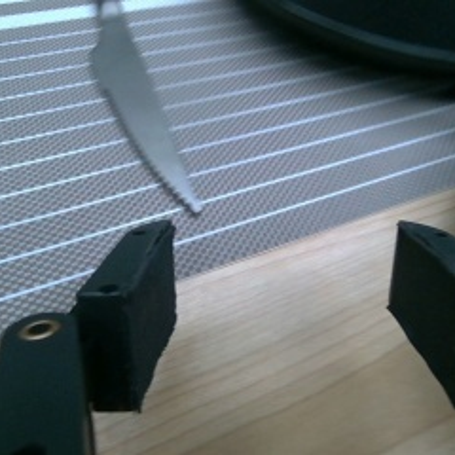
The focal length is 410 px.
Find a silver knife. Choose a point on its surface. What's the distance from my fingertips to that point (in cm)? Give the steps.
Where the fingertips would meet: pixel (281, 256), depth ~ 11.4 cm
Silver knife: pixel (118, 63), depth ~ 17.9 cm
Forward = object depth - fingertip depth = 17.9 - 11.4 = 6.5 cm
Right of the fingertips ~ -6.5 cm
Down from the fingertips ~ -8.0 cm
Distance = sqrt(forward**2 + right**2 + down**2) = sqrt(6.5**2 + (-6.5)**2 + (-8.0)**2) = 12.2 cm
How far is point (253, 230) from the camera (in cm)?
13.9
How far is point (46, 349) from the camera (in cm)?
5.8
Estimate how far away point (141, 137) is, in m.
0.156
